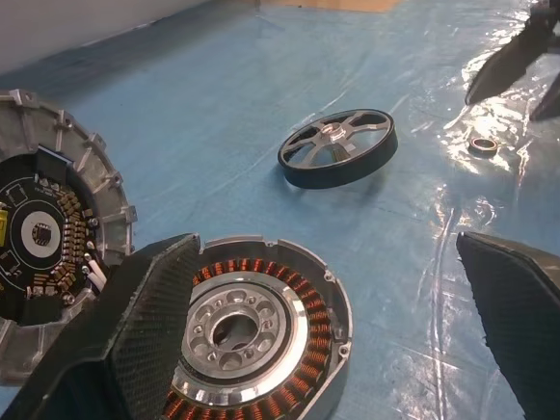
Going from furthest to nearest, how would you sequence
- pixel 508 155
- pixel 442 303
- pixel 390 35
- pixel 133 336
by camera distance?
pixel 390 35 > pixel 508 155 > pixel 442 303 > pixel 133 336

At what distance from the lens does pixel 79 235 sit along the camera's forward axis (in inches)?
5.73

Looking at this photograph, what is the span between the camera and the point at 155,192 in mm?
279

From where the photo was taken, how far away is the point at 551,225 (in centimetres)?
21.2

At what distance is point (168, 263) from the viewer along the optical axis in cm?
8.4

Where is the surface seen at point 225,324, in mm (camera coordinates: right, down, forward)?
(-23, 48, 158)

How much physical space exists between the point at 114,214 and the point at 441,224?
0.585ft

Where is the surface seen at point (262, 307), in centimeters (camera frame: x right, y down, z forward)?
(-0.7, 4.2, 16.2)

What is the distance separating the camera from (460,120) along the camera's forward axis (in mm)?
313

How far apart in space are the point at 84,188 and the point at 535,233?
0.757 feet

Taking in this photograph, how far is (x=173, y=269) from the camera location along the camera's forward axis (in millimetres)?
86

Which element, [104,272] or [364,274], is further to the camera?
[364,274]

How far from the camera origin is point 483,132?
297 millimetres

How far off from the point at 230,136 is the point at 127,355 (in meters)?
0.282

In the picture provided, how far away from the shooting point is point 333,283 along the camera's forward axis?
0.161m

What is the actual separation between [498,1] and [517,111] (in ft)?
1.213

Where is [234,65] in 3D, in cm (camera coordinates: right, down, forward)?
(-5.5, -17.7, 46.4)

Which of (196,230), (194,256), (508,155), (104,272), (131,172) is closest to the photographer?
(194,256)

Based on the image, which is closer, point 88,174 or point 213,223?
point 88,174

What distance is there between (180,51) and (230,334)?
47.4cm

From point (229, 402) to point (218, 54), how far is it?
0.464 metres

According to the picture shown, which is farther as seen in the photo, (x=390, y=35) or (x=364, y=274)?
(x=390, y=35)

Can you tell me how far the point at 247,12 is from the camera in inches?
25.86
